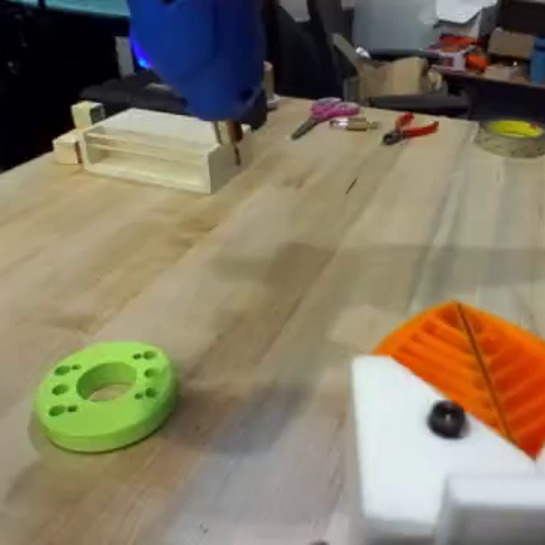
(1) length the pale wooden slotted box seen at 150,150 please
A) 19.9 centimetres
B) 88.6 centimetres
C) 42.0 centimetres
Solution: A) 19.9 centimetres
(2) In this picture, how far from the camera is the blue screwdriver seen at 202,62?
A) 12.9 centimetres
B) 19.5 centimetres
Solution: B) 19.5 centimetres
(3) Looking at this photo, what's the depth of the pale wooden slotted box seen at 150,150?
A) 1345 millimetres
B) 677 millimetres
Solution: B) 677 millimetres
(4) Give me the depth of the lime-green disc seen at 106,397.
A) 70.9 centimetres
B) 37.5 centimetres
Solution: B) 37.5 centimetres
